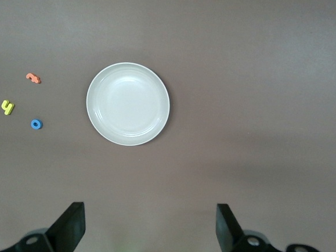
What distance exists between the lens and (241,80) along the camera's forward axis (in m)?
0.53

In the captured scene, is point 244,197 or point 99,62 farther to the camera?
point 244,197

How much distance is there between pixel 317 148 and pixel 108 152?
1.754ft

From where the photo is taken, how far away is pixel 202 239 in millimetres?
637

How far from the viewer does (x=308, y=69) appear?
1.703 ft

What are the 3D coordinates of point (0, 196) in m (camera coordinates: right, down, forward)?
(-0.478, 0.202, 0.634)

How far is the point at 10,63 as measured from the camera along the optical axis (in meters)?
0.55

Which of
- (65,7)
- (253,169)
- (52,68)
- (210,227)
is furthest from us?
(210,227)

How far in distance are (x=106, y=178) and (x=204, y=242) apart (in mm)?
335

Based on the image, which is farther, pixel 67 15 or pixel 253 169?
pixel 253 169

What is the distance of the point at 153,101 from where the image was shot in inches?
21.37

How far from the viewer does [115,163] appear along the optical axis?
595 mm

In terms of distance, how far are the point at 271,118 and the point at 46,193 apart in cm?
63.5

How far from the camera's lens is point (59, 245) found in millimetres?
115

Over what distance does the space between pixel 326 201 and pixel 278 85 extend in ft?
1.13

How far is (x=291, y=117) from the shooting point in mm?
546

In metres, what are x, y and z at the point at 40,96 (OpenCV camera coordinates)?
(-0.320, -0.074, 0.561)

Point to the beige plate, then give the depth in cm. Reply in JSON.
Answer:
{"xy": [128, 104], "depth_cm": 54.9}
